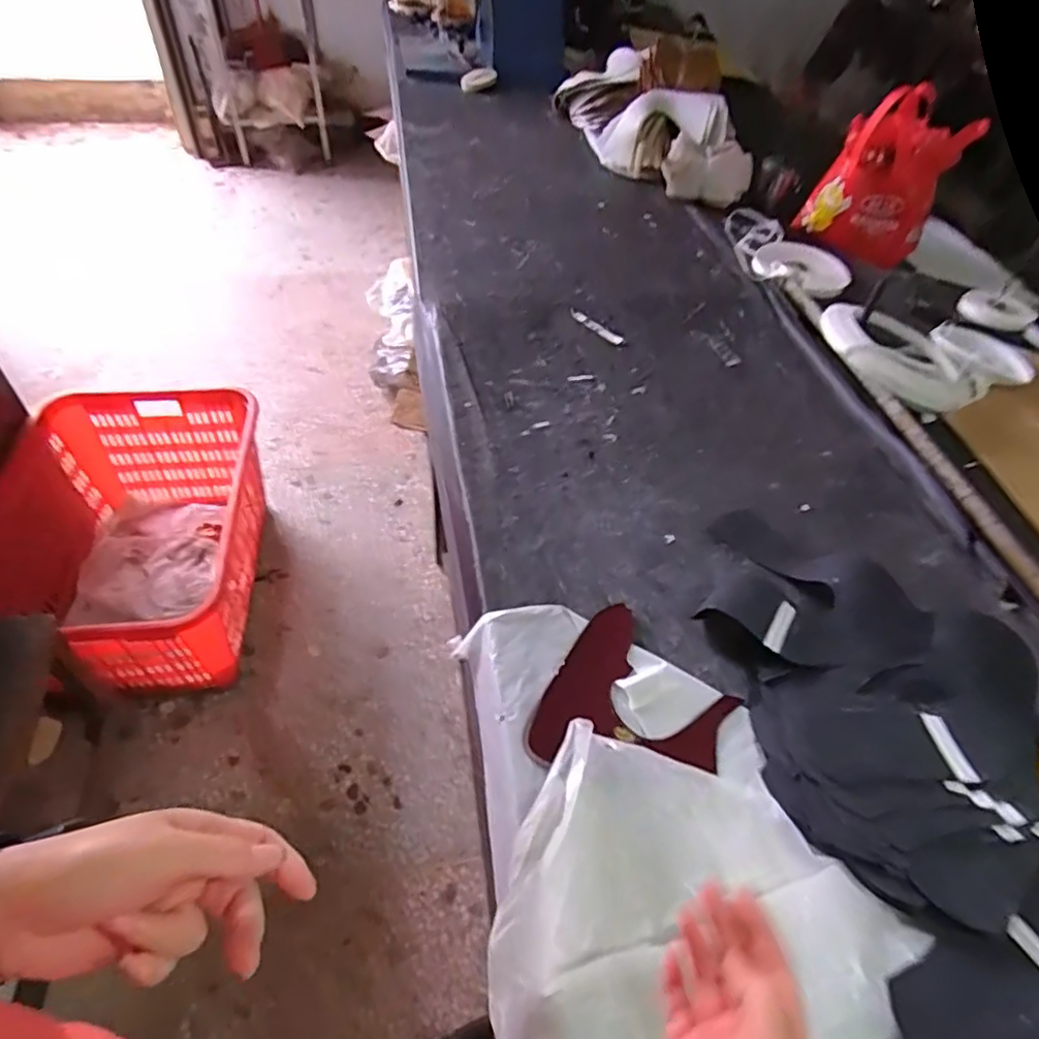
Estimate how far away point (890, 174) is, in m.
1.115
